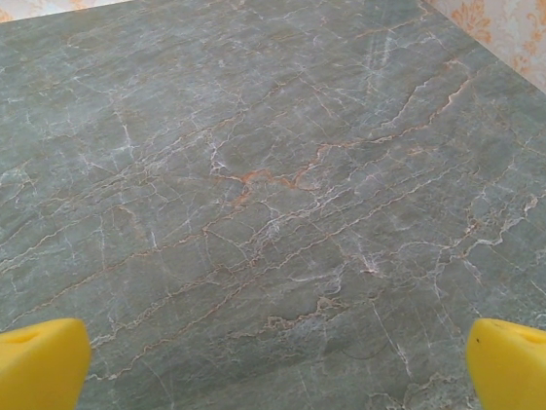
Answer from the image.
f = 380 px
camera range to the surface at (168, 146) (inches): 9.1
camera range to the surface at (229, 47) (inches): 11.8
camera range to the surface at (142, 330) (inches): 6.4
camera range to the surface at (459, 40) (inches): 11.5
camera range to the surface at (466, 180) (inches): 8.0
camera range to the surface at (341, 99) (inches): 9.9
